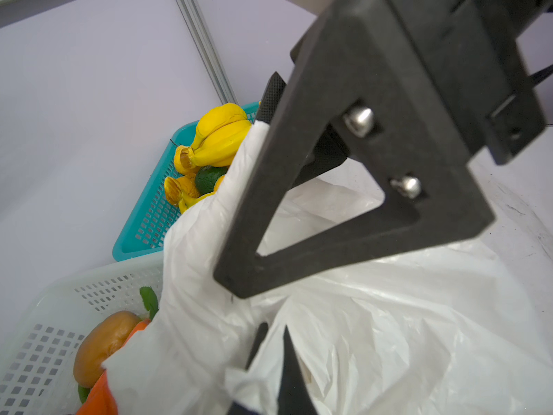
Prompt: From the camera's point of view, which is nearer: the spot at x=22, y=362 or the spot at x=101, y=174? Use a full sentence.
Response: Out of the spot at x=22, y=362 and the spot at x=101, y=174, closest to the camera is the spot at x=22, y=362.

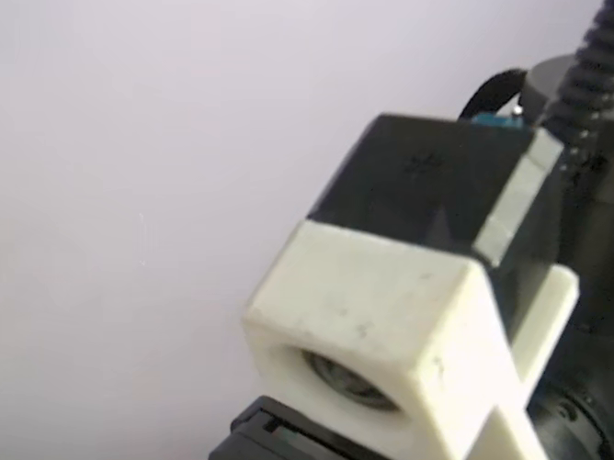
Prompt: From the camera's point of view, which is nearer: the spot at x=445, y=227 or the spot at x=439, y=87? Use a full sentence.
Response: Out of the spot at x=445, y=227 and the spot at x=439, y=87, closest to the camera is the spot at x=445, y=227.

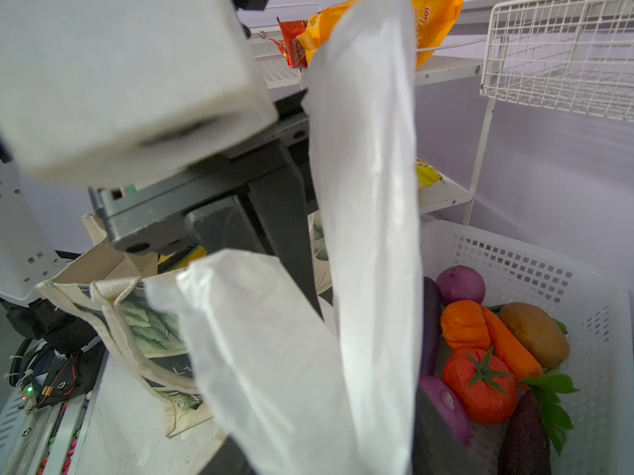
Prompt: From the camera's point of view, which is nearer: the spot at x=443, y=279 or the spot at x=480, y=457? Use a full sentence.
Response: Out of the spot at x=443, y=279 and the spot at x=480, y=457, closest to the camera is the spot at x=480, y=457.

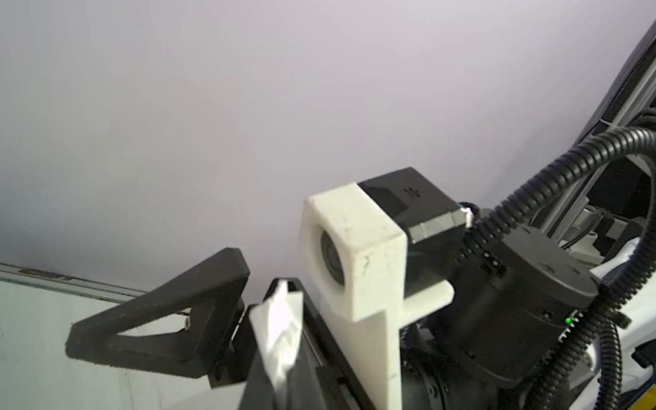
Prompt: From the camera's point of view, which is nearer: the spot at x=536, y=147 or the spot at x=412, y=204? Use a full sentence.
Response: Out of the spot at x=536, y=147 and the spot at x=412, y=204, closest to the camera is the spot at x=412, y=204.

